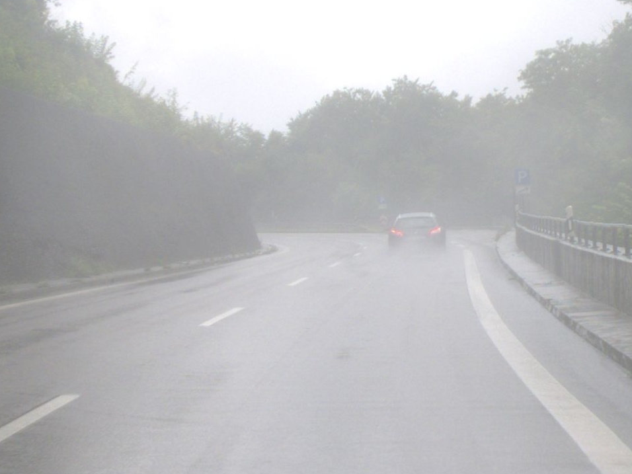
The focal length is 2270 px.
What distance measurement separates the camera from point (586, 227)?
40.3m

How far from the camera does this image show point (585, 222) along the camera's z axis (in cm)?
4038

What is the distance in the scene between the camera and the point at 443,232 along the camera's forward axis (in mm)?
68685

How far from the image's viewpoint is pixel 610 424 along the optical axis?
1596 cm
